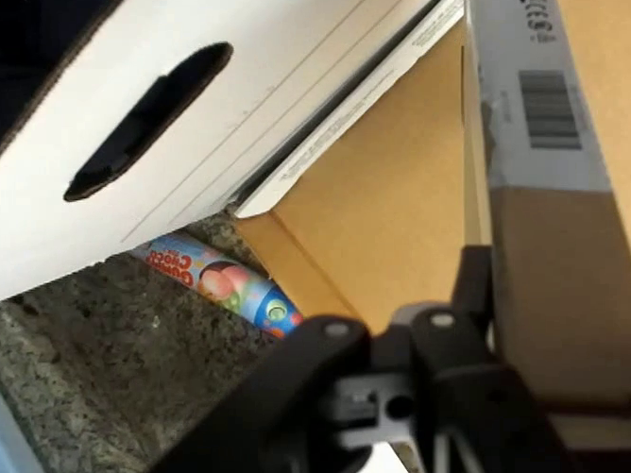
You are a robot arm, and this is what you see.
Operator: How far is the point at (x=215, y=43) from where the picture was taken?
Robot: 10.9 inches.
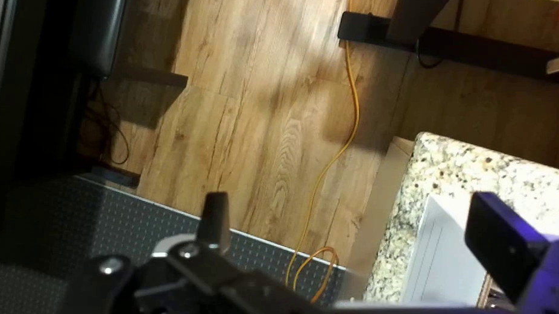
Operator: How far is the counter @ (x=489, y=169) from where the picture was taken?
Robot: 21.2 inches.
